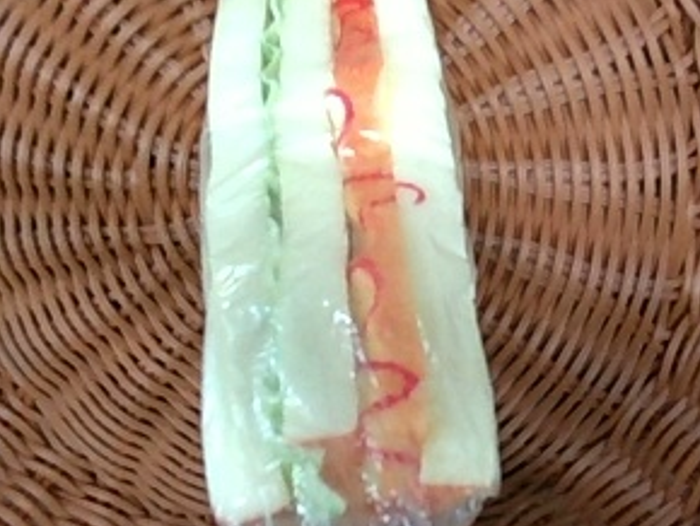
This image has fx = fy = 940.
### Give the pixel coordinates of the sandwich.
(336,264)

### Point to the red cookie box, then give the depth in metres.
not in view

